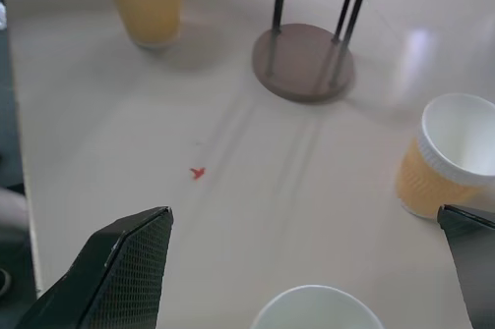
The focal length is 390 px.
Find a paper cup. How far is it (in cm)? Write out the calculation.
Location: (467, 143)
Opposite edges: (424, 110), (477, 192)
Span in pixels = √((477 − 424)² + (192 − 110)²) = 98 px
Actual span ≈ 7.1 cm
Depth = focal length × actual span / span in pixels = 390 × 7.1 / 98 = 28.3 cm
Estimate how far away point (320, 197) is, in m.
0.33
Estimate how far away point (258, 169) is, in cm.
33.4
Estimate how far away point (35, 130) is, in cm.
33.2
